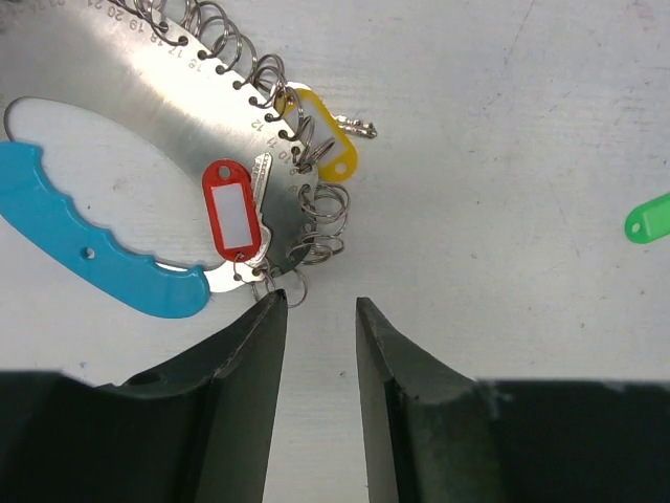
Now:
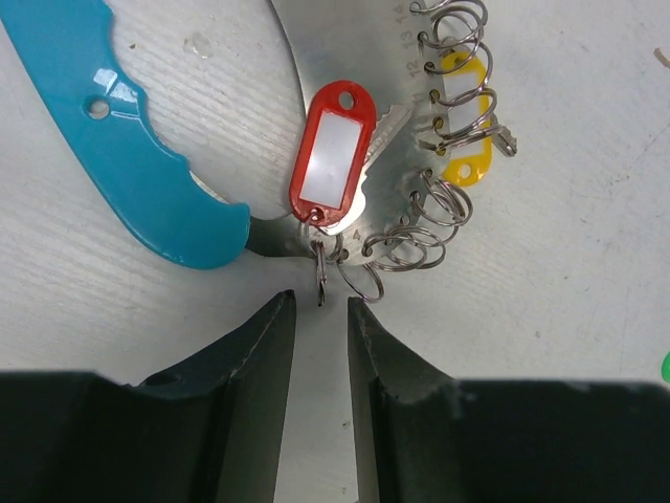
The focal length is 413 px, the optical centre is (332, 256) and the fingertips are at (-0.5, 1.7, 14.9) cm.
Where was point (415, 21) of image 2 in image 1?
[242, 93]
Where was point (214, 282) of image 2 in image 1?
[203, 319]
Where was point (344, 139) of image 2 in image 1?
[234, 199]
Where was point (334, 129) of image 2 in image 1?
[224, 195]
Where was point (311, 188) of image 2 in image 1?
[229, 239]
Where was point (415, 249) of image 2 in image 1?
[330, 241]
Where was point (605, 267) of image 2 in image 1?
[515, 177]
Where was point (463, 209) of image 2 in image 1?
[346, 199]
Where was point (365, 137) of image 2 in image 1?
[247, 190]
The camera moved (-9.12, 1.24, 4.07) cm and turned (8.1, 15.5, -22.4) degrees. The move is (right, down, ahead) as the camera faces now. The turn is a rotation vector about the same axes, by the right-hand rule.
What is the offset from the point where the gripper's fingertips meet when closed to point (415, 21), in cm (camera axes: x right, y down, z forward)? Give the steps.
Same point in image 1: (242, 93)
Lens distortion: small
Without the rotation = (242, 93) rotated by (-8.1, -15.5, 22.4) degrees = (188, 103)
Parallax in x = 188 - 415 = -227 px
Pixels from centre = 188 - 332 = -144 px
Depth = (focal length · move right - pixels from centre · move ahead) / parallax = (413 · (-9.12) - (-144) · 4.07) / (-227) = (-3766.56 - (-586.08)) / (-227) = -3180.48 / (-227) = 14.0 cm
Right of the camera = (x - centre x) · depth / focal length = (415 - 332) · 14.0 / 413 = 2.8 cm
Down from the camera = (y - centre y) · depth / focal length = (21 - 256) · 14.0 / 413 = -8.0 cm
From the fingertips = (right, down, depth) - fingertips = (2.8, -8.0, 14.0) - (-0.5, 1.7, 14.9) = (3.3, -9.7, -0.9) cm
Is that point where the fingertips would close? no
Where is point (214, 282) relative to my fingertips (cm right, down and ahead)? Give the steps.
Same point in image 1: (203, 319)
Lens distortion: small
Without the rotation = (203, 319) rotated by (-8.1, -15.5, 22.4) degrees = (32, 305)
Parallax in x = 32 - 214 = -182 px
Pixels from centre = 32 - 332 = -300 px
Depth = (focal length · move right - pixels from centre · move ahead) / parallax = (413 · (-9.12) - (-300) · 4.07) / (-182) = (-3766.56 - (-1221)) / (-182) = -2545.56 / (-182) = 14.0 cm
Right of the camera = (x - centre x) · depth / focal length = (214 - 332) · 14.0 / 413 = -4.0 cm
Down from the camera = (y - centre y) · depth / focal length = (282 - 256) · 14.0 / 413 = 0.9 cm
From the fingertips = (right, down, depth) - fingertips = (-4.0, 0.9, 14.0) - (-0.5, 1.7, 14.9) = (-3.5, -0.8, -0.9) cm
Is that point where the fingertips would close? maybe
